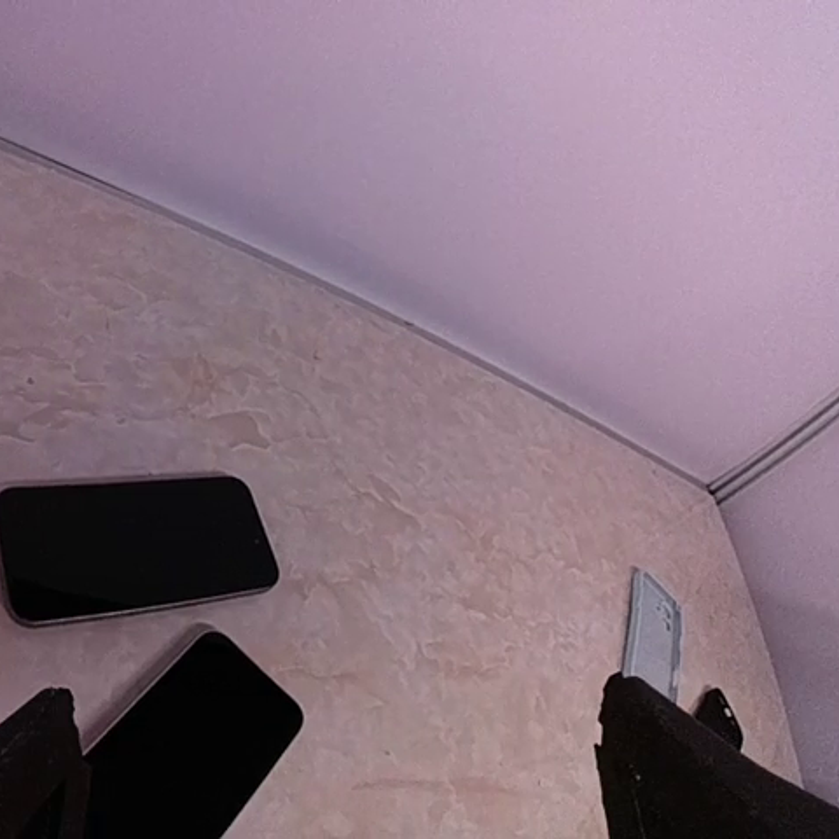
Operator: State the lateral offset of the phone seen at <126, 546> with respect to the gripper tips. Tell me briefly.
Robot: 10.2 centimeters left, approximately.
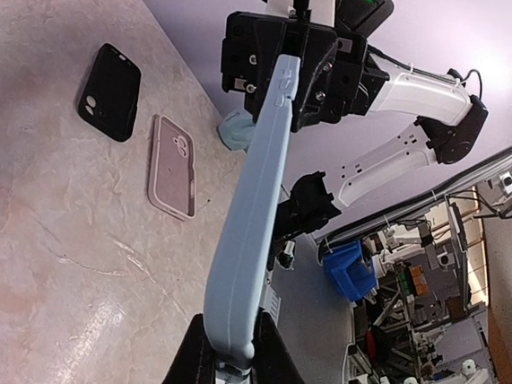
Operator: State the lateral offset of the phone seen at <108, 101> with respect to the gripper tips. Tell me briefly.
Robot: 14.5 centimeters left, approximately.
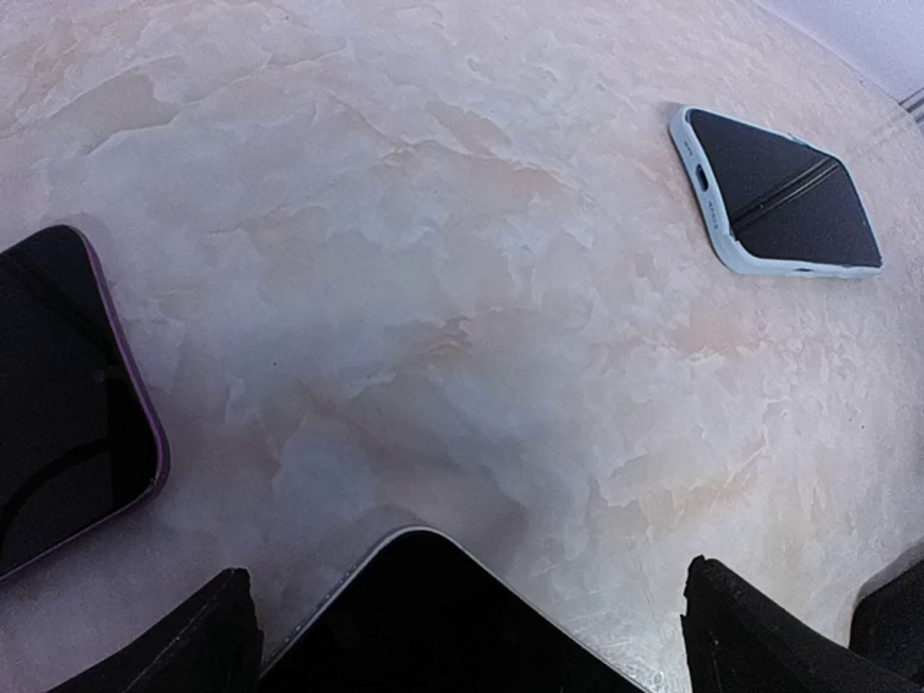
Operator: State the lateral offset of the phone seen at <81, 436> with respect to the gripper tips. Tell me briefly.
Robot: 8.1 centimeters left, approximately.
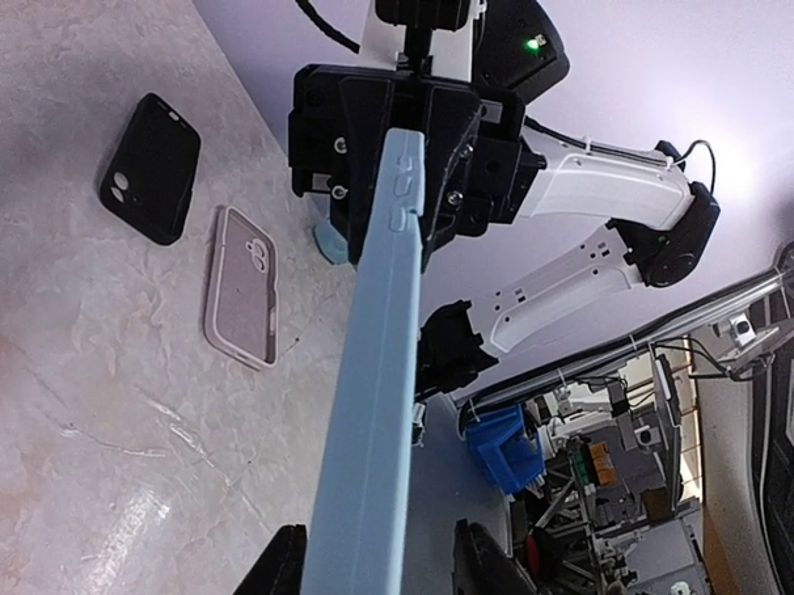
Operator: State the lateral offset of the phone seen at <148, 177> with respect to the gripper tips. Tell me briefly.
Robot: 18.1 centimeters left, approximately.
